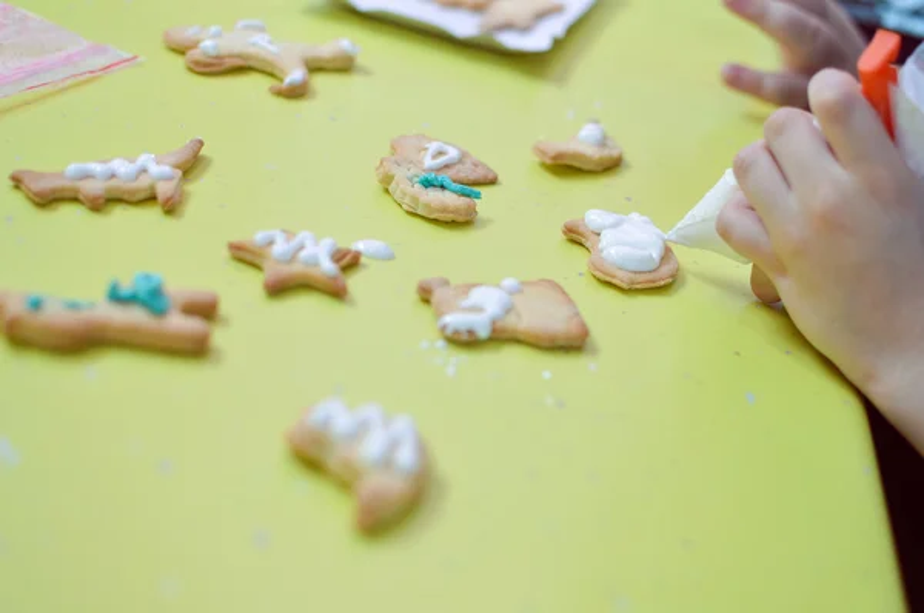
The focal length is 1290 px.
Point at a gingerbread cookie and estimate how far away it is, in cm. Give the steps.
Location: (259, 54)
Opposite edges: (164, 40), (353, 65)
Apparent size = √((353 − 164)² + (65 − 40)²) = 191 px
True size ≈ 9.0 cm
Distance from the camera = focal length × true size / apparent size = 1290 × 9.0 / 191 = 60.8 cm
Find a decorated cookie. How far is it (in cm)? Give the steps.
Location: (114, 179)
Opposite edges: (13, 184), (191, 165)
Apparent size = √((191 − 13)² + (184 − 165)²) = 179 px
True size ≈ 7.0 cm
Distance from the camera = focal length × true size / apparent size = 1290 × 7.0 / 179 = 50.4 cm
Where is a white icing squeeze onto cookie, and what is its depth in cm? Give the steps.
Location: (122, 170)
Opposite edges: (65, 171), (177, 170)
Apparent size = √((177 − 65)² + (171 − 170)²) = 112 px
True size ≈ 4.4 cm
Distance from the camera = focal length × true size / apparent size = 1290 × 4.4 / 112 = 50.7 cm
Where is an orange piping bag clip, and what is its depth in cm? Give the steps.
Location: (880, 74)
Opposite edges: (880, 30), (889, 134)
Apparent size = √((889 − 880)² + (134 − 30)²) = 104 px
True size ≈ 4.0 cm
Distance from the camera = focal length × true size / apparent size = 1290 × 4.0 / 104 = 49.6 cm
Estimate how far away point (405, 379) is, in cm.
44.6
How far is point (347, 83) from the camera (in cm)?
62.0
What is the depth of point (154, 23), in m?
0.639
